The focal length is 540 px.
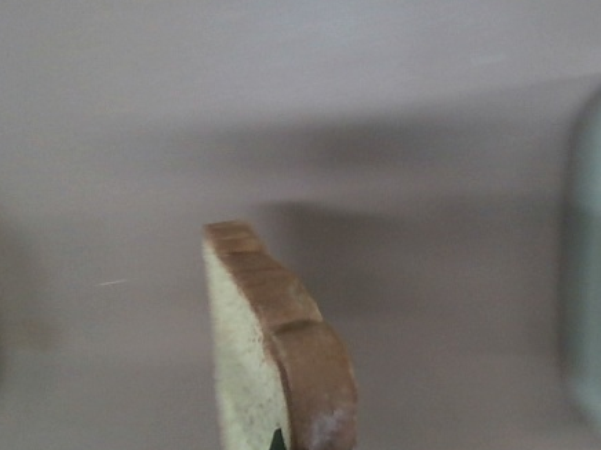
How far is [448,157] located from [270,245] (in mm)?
134

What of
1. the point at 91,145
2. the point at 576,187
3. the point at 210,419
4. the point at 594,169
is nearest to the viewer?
the point at 594,169

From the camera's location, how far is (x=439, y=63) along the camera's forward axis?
1.097 ft

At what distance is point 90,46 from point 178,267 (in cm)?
15.0

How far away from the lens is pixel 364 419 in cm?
40.1

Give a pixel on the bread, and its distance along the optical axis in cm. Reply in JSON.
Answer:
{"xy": [272, 365], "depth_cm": 14.3}

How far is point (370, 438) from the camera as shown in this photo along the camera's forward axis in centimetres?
40.5

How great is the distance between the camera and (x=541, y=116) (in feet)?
1.103

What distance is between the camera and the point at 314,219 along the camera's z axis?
1.198 ft

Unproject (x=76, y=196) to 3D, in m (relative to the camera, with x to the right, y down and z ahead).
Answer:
(-0.149, -0.018, 0.374)

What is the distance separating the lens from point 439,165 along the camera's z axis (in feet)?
1.147

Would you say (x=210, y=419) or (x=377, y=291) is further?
(x=210, y=419)

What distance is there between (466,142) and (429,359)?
0.526ft

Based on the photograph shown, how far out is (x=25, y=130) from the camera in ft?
1.200

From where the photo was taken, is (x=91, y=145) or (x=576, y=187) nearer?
(x=576, y=187)

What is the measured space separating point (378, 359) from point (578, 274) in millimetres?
153

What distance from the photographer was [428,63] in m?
0.335

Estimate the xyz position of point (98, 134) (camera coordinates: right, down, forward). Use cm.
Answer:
(-12.9, -5.8, 36.2)
